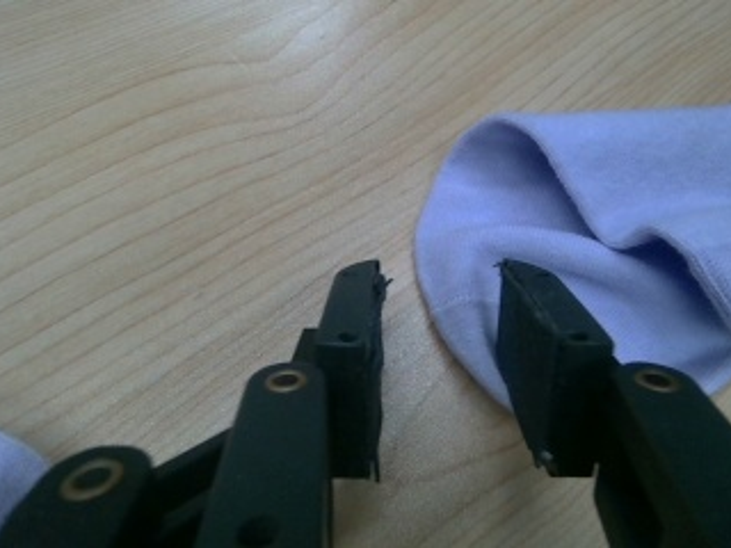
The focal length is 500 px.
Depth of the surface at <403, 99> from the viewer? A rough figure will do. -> ~0.14 m.
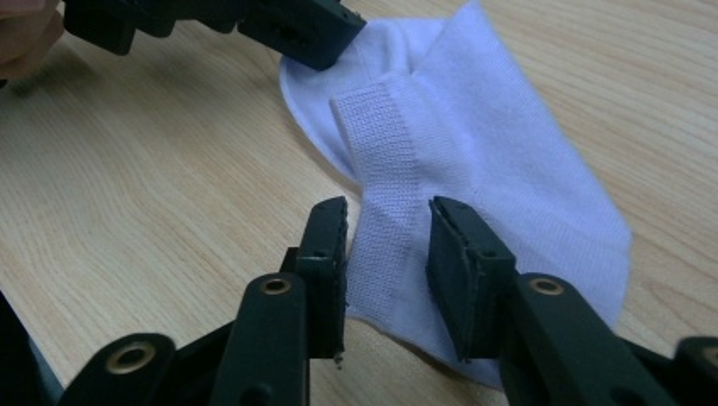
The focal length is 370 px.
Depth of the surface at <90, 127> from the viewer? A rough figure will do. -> ~0.14 m.
